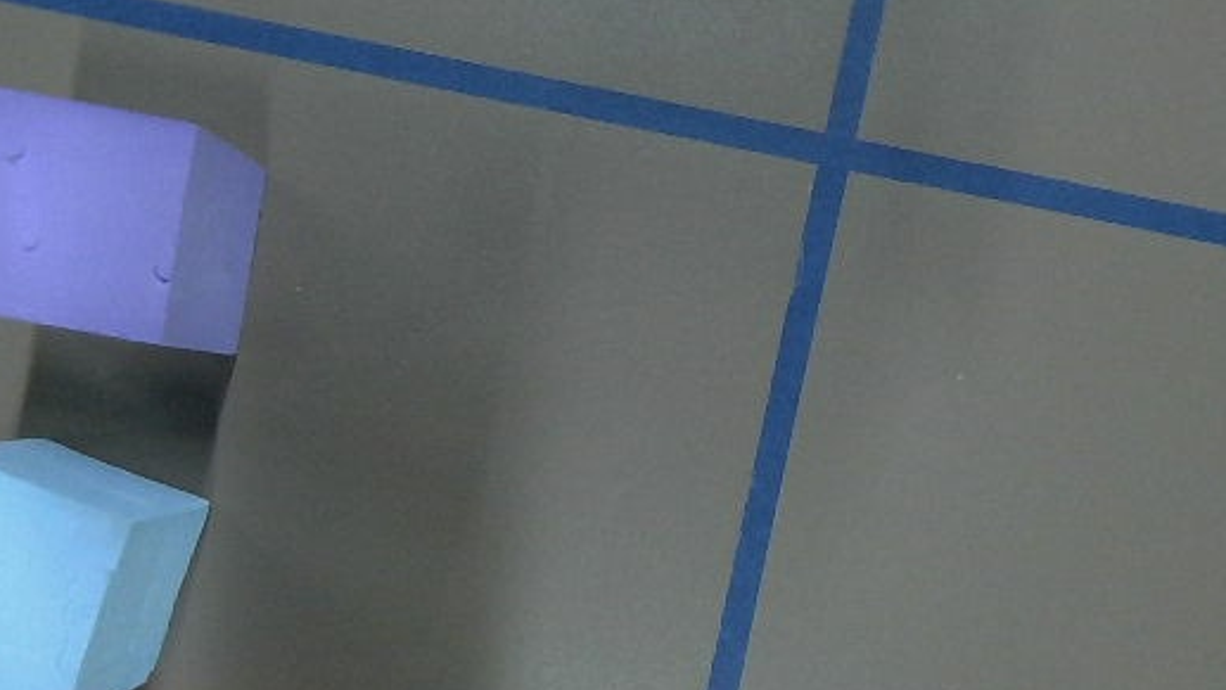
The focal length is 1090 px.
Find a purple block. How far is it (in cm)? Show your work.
Pixel: (103, 221)
Endpoints: (87, 329), (125, 112)
Span in pixels = sqrt((125 - 87)**2 + (329 - 112)**2) = 220 px
Physical span ~ 5.8 cm
Distance from the camera = focal length * physical span / span in pixels = 1090 * 5.8 / 220 = 28.7 cm
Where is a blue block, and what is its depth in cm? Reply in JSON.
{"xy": [34, 584], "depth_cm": 28.6}
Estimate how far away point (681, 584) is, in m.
0.354
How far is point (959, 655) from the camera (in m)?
0.354
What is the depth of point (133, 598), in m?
0.311
